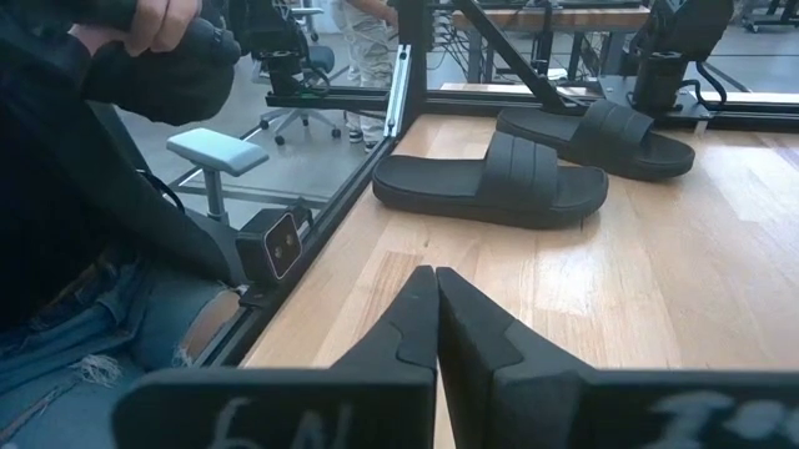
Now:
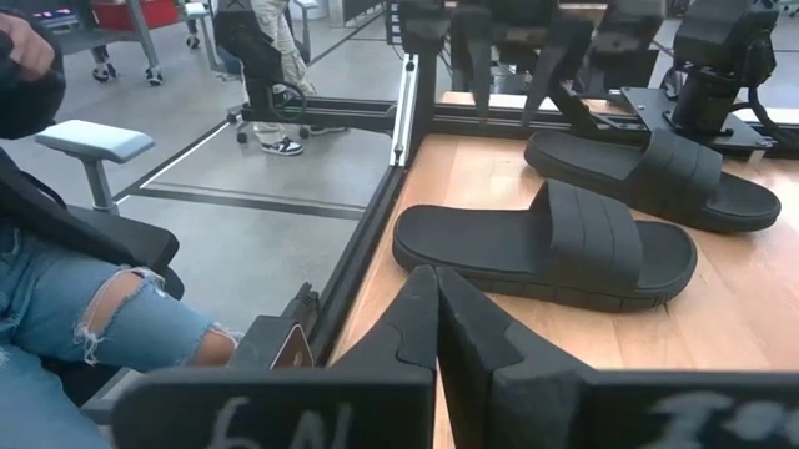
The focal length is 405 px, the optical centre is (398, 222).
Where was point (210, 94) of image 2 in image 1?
[243, 103]
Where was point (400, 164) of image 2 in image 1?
[392, 135]
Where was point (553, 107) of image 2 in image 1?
[528, 91]
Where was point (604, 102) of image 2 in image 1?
[584, 90]
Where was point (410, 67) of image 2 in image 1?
[402, 56]
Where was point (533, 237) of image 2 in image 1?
[480, 175]
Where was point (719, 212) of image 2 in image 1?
[643, 162]
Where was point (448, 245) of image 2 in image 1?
[413, 180]
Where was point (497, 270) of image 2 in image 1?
[447, 196]
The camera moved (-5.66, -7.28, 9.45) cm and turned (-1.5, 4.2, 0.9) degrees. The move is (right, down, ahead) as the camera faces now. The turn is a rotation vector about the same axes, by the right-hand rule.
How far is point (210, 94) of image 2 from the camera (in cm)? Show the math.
Match in image 1: (243, 103)
Lens distortion: small
Corrected for the turn = (243, 103) rotated by (1.5, -4.2, -0.9) degrees = (204, 90)
Shift in x = 204 - 210 = -6 px, too small to triangulate
Depth by eye ~ 326.0 cm
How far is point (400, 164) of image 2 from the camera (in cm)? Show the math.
Match in image 1: (392, 135)
Lens distortion: small
Corrected for the turn = (392, 135) rotated by (1.5, -4.2, -0.9) degrees = (361, 124)
Shift in y = 124 - 164 = -40 px
Pixels from centre = 124 - 222 = -98 px
Depth = (focal length * move down - pixels from centre * move ahead) / shift = (405 * (-7.28) - (-98) * 9.45) / (-40) = (-2948.4 - (-926.1)) / (-40) = -2022.3 / (-40) = 50.6 cm
